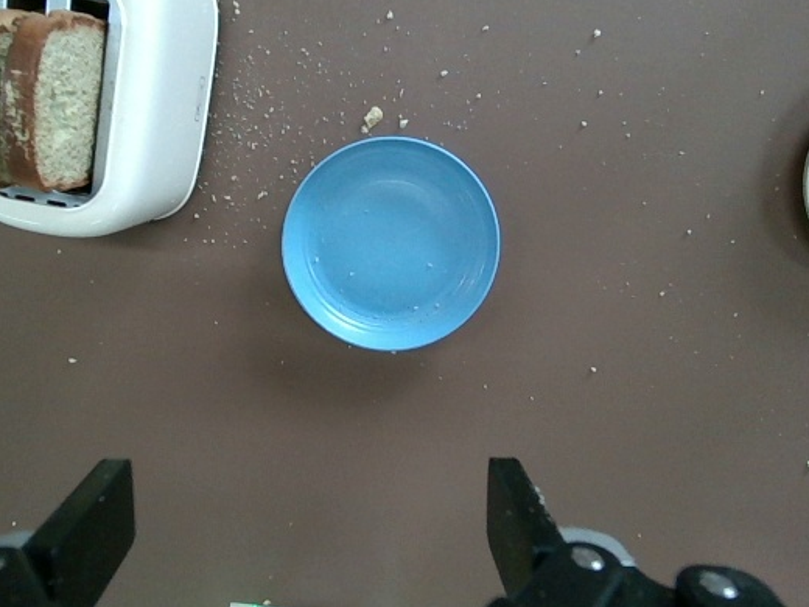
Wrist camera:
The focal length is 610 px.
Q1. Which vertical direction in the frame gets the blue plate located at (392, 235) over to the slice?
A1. up

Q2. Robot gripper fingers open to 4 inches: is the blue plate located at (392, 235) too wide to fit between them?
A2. Yep.

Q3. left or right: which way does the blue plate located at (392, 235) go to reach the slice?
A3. left

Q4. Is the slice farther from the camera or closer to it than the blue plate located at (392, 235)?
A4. closer

